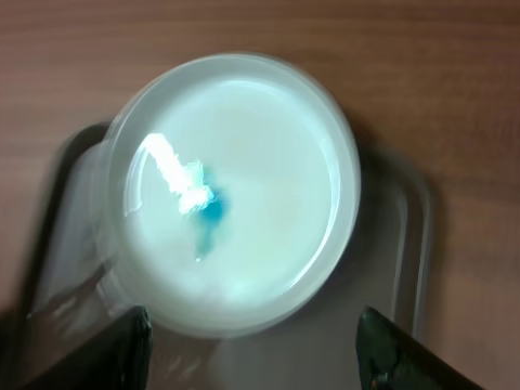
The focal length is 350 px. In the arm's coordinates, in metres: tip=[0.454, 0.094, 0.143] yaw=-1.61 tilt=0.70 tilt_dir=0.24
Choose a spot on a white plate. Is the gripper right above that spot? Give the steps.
White plate: at (233, 113)
Going straight down, the gripper lands at: (301, 297)
Offset right in the picture ≈ -0.047 m
Offset up in the picture ≈ 0.131 m
Picture right, in the arm's axes = (cos(yaw), sin(yaw)) = (cos(-1.61), sin(-1.61)) = (-0.039, -0.999)
Picture up, in the arm's axes = (-sin(yaw), cos(yaw)) = (0.999, -0.039)
Move = offset right × picture right + offset up × picture up = -0.047 × (-0.039, -0.999) + 0.131 × (0.999, -0.039) = (0.133, 0.042) m
Goal = tip + move = (0.454, 0.094) + (0.133, 0.042) = (0.587, 0.136) m
Distance to move = √(0.133² + 0.042²) = 0.139 m
Lined up (within 0.02 m)? 0.139 ≥ 0.02, so no
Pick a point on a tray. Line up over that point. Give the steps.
Tray: at (296, 356)
Going straight down, the gripper lands at: (301, 297)
Offset right in the picture ≈ -0.005 m
Offset up in the picture ≈ -0.038 m
Picture right, in the arm's axes = (cos(yaw), sin(yaw)) = (cos(-1.61), sin(-1.61)) = (-0.039, -0.999)
Picture up, in the arm's axes = (-sin(yaw), cos(yaw)) = (0.999, -0.039)
Move = offset right × picture right + offset up × picture up = -0.005 × (-0.039, -0.999) + (-0.038) × (0.999, -0.039) = (-0.038, 0.006) m
Goal = tip + move = (0.454, 0.094) + (-0.038, 0.006) = (0.416, 0.100) m
Distance to move = √((-0.038)² + 0.006²) = 0.038 m
Already lined up (within 0.02 m)? 0.038 ≥ 0.02, so no
